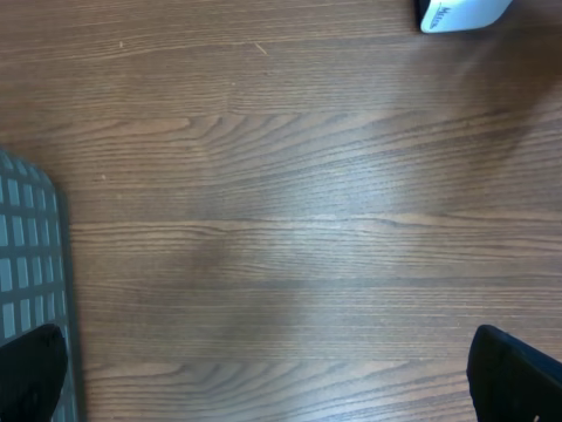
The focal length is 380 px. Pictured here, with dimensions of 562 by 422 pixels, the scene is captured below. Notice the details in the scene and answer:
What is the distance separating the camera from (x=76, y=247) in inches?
17.25

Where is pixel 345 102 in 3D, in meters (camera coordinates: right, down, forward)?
(0.075, -0.127, 0.451)

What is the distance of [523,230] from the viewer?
0.439m

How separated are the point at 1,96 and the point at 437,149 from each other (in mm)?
534

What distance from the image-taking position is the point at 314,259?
0.437 metres

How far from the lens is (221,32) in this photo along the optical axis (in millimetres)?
459

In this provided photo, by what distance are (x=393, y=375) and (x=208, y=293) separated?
8.89 inches

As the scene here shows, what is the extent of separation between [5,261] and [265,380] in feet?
0.939

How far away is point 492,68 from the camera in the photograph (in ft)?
1.490

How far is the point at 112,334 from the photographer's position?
0.431 m

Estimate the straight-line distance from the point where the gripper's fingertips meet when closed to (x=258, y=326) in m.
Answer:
0.350

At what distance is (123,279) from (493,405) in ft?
1.391

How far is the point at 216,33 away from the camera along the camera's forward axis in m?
0.459

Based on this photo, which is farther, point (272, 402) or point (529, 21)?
point (529, 21)

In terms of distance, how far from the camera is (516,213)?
44.0cm

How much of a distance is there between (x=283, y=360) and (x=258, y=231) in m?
0.148

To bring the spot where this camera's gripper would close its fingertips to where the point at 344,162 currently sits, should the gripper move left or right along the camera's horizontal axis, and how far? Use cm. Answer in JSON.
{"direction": "right", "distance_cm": 7.9}

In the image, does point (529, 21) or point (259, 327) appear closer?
point (259, 327)

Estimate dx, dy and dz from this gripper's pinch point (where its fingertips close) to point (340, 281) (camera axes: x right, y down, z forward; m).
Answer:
(0.072, 0.046, 0.340)

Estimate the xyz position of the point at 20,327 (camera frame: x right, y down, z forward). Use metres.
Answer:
(-0.217, 0.097, 0.302)

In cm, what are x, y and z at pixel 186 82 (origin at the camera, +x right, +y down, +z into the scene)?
(-11.4, -15.5, 45.4)

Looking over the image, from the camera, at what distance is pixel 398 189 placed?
0.443 metres

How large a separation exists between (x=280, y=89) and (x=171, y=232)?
8.35 inches

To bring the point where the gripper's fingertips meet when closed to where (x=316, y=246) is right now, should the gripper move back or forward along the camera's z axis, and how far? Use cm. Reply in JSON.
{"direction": "forward", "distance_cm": 34.3}
